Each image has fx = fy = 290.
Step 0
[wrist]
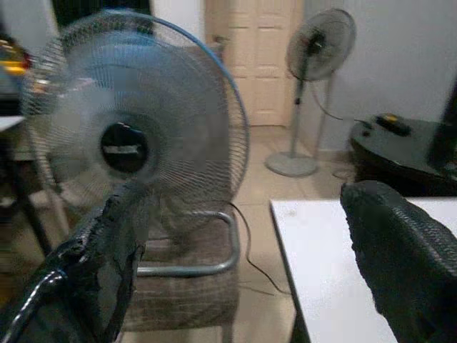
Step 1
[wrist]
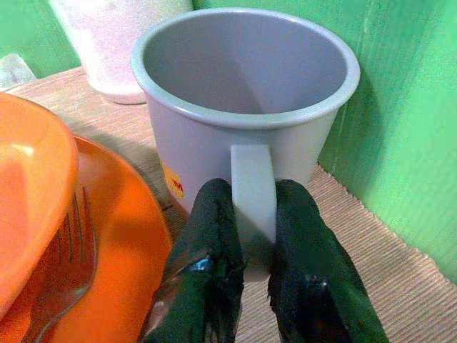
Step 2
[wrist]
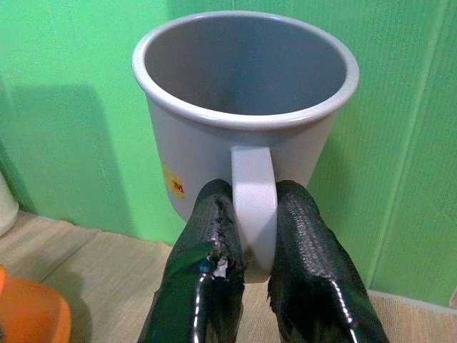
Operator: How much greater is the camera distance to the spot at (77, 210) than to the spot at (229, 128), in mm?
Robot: Approx. 287 millimeters
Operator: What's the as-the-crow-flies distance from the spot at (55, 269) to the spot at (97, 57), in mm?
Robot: Approx. 233 millimeters
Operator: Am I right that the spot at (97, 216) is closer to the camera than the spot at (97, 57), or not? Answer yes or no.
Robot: No
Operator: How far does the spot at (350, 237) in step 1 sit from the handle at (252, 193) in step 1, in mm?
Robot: Approx. 96 millimeters
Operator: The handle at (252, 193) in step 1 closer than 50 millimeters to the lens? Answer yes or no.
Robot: No
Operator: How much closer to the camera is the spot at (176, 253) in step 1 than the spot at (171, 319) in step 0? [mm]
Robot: 522 millimeters
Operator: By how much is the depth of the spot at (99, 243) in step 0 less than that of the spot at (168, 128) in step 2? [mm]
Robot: 35 millimeters
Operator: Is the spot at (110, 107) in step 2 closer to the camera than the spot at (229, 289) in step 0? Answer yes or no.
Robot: Yes
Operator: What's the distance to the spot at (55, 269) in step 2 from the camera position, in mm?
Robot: Approx. 320 millimeters
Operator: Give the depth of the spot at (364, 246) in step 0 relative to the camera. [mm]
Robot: Approx. 87 millimeters
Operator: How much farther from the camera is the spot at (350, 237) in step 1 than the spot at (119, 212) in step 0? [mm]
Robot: 72 millimeters
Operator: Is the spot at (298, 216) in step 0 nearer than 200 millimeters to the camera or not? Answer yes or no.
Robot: No
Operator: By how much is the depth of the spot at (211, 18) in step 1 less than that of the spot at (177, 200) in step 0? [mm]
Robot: 421 millimeters
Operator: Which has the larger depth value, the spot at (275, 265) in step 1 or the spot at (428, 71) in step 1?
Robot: The spot at (428, 71) in step 1
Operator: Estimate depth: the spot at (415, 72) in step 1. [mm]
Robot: Approx. 105 millimeters
